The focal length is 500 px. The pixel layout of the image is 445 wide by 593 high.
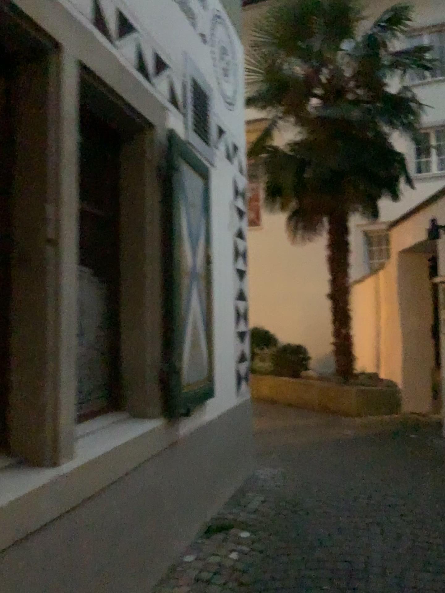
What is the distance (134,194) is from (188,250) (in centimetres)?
48

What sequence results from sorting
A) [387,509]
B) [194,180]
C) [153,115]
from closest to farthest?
[153,115], [194,180], [387,509]

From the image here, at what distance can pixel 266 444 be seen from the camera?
4.93 metres

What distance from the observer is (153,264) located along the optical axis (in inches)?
103

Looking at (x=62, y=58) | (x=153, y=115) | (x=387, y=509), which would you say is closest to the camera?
(x=62, y=58)

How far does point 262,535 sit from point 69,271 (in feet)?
6.61

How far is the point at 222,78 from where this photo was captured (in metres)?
3.97

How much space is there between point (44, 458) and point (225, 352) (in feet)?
6.85

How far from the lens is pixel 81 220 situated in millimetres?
2713

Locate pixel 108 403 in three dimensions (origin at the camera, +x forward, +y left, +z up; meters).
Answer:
(2.55, 0.58, -0.58)

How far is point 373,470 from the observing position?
4.08 m

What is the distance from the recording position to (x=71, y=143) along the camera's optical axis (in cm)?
188

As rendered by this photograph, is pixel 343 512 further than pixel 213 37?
No

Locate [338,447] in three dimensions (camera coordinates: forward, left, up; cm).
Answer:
(486, -114, -153)

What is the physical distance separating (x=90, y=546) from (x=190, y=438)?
1085 mm

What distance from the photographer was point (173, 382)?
8.84 ft

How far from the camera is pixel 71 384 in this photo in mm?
1840

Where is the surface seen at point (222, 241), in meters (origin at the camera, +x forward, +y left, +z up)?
(3.69, -0.01, 0.37)

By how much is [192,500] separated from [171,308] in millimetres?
1185

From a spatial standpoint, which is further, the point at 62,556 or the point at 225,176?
the point at 225,176

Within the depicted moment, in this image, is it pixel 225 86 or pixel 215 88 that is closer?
pixel 215 88

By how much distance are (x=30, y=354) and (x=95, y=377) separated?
755mm

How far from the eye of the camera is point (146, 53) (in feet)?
8.44
